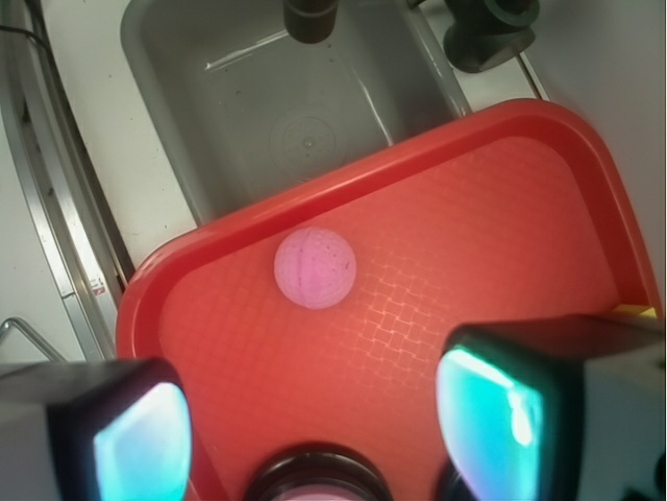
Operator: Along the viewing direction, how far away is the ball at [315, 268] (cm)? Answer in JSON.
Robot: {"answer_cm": 16.3}
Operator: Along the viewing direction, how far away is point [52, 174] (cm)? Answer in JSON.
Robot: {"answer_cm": 19.2}
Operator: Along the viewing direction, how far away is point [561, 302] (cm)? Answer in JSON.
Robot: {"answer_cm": 19.7}
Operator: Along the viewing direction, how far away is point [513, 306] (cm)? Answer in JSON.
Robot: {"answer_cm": 19.6}
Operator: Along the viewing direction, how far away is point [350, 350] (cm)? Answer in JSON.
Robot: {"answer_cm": 19.2}
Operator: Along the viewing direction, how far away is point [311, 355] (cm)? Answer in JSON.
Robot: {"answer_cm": 19.1}
